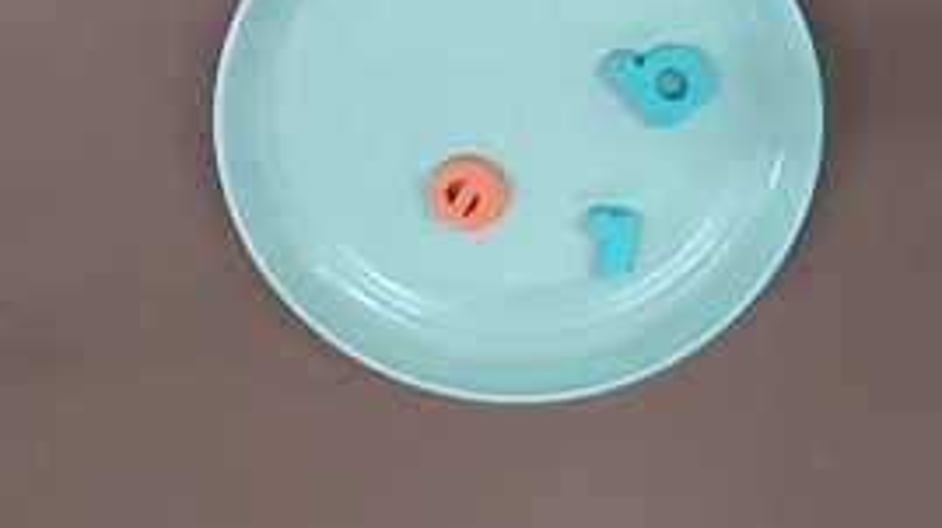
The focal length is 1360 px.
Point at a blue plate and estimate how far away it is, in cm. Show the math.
Pixel: (442, 15)
Edge pixels: (215, 118), (821, 118)
Apparent size = 821 - 215 = 606 px
Actual size ~ 19.8 cm
Depth = focal length * actual size / apparent size = 1360 * 19.8 / 606 = 44.4 cm
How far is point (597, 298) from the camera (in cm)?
48.6
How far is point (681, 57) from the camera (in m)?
0.45
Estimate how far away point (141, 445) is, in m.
0.53
